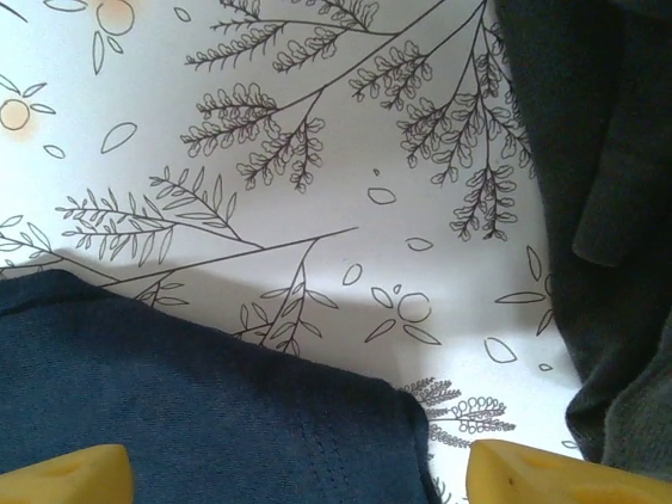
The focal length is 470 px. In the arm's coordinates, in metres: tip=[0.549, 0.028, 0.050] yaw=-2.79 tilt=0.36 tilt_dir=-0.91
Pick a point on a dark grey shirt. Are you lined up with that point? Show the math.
Dark grey shirt: at (587, 179)
Where the gripper would land: (308, 419)
Gap right in the image ≈ 0.062 m
Gap up in the image ≈ 0.057 m
Image right, in the arm's axes = (cos(yaw), sin(yaw)) = (cos(-2.79), sin(-2.79)) = (-0.939, -0.344)
Image up, in the arm's axes = (-sin(yaw), cos(yaw)) = (0.344, -0.939)
Move = gap right · image right + gap up · image up = 0.062 · (-0.939, -0.344) + 0.057 · (0.344, -0.939) = (-0.039, -0.075) m
New position = tip + move = (0.549, 0.028) + (-0.039, -0.075) = (0.510, -0.047) m
Length of the move = √((-0.039)² + (-0.075)²) = 0.085 m
Lined up (within 0.02 m)? 0.085 ≥ 0.02, so no
